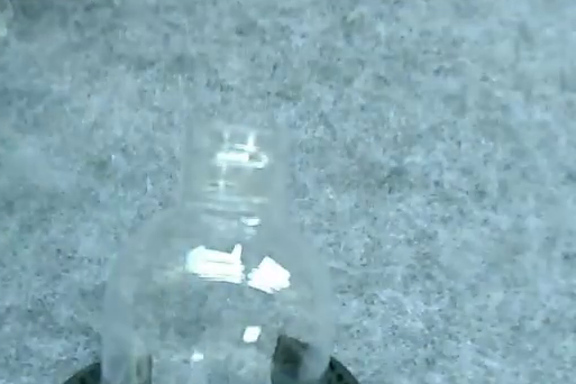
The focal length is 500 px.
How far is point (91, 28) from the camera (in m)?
0.151
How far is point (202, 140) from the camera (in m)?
0.149
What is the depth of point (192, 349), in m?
0.138
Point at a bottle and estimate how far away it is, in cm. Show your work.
Position in the image: (218, 330)
Endpoints: (105, 324), (331, 335)
Size in the image = √((331 − 105)² + (335 − 324)²) = 226 px
True size ≈ 6.3 cm
Depth = focal length × true size ÷ size in the image = 500 × 6.3 ÷ 226 = 13.9 cm
